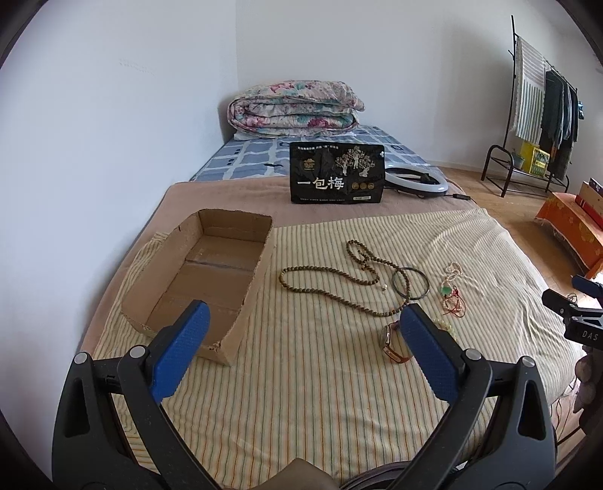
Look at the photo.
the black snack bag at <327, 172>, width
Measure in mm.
147mm

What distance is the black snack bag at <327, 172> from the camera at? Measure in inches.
21.0in

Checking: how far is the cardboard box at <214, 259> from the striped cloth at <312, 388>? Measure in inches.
10.7in

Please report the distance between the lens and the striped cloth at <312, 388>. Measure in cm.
23.2cm

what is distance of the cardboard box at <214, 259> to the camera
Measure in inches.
15.5in

